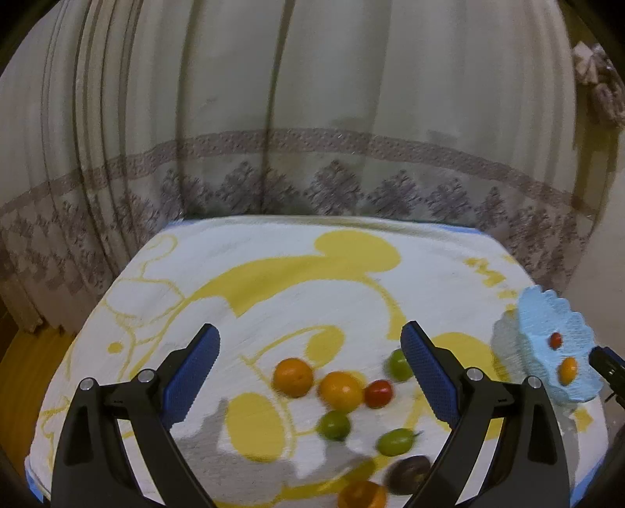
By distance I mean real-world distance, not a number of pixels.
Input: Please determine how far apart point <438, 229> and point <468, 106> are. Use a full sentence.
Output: A straight line from point <438, 229> to point <468, 106> would be 31.7 cm long.
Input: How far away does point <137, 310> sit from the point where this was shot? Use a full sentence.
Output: Looking through the camera, point <137, 310> is about 26.8 cm away.
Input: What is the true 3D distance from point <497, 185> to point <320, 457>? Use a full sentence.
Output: Point <497, 185> and point <320, 457> are 72.0 cm apart.
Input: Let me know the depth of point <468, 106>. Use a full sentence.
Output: The depth of point <468, 106> is 38.6 cm.
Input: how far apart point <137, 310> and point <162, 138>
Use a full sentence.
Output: A straight line from point <137, 310> to point <162, 138> would be 37.1 cm long.
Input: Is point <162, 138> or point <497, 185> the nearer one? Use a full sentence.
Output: Comparing point <162, 138> and point <497, 185>, the smaller distance from the camera belongs to point <162, 138>.
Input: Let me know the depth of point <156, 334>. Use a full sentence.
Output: Point <156, 334> has a depth from the camera of 24.3 cm.
